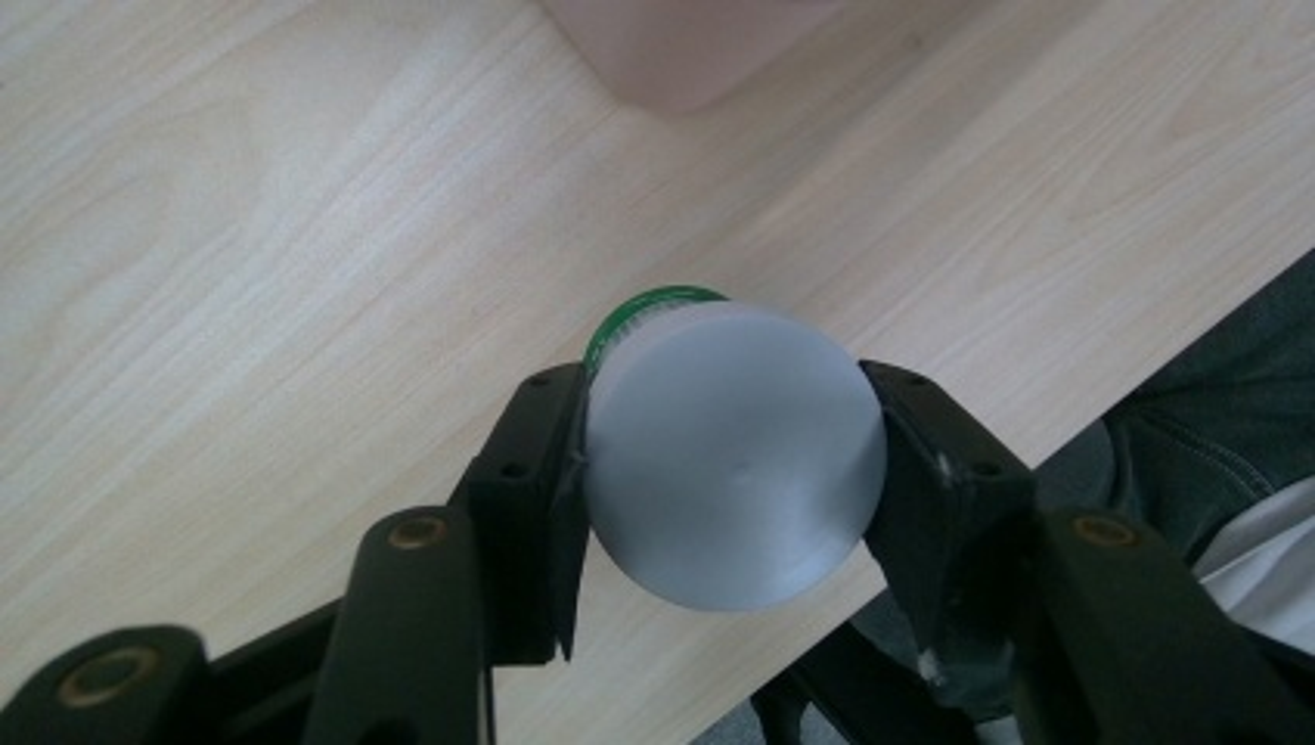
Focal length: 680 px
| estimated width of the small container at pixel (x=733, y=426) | 4.0 centimetres |
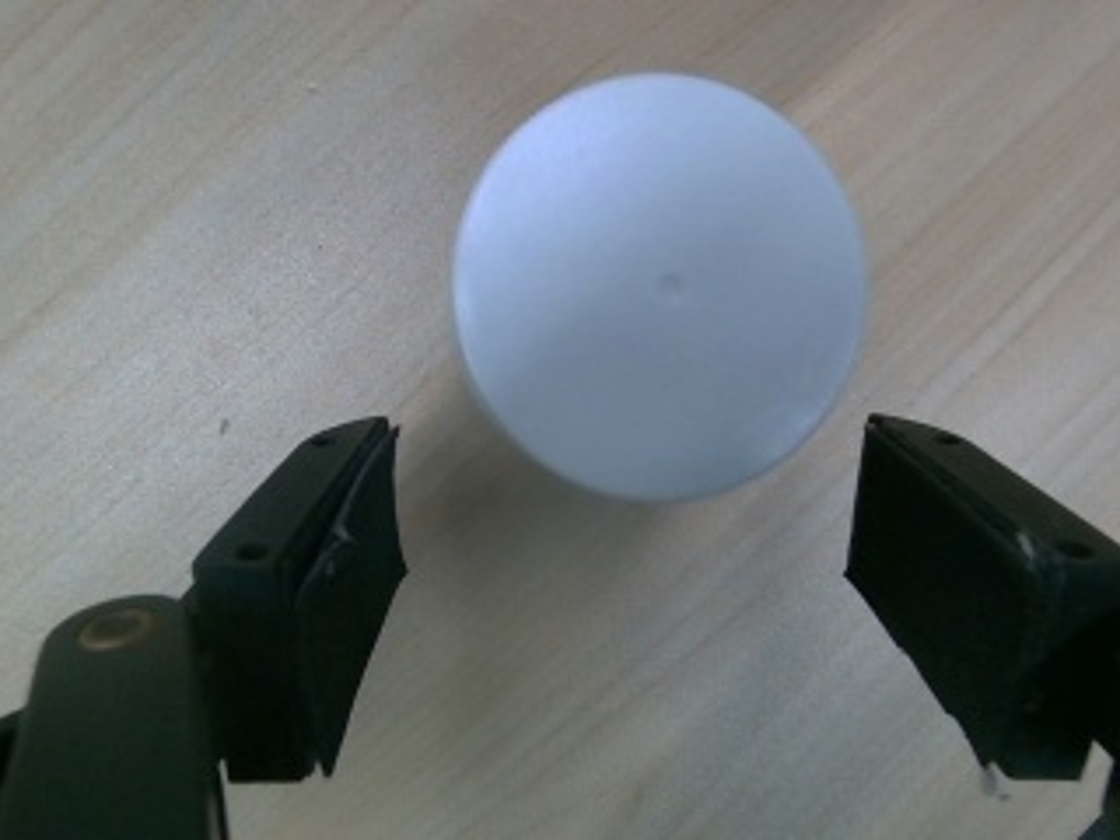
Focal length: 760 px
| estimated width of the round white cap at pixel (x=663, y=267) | 4.0 centimetres |
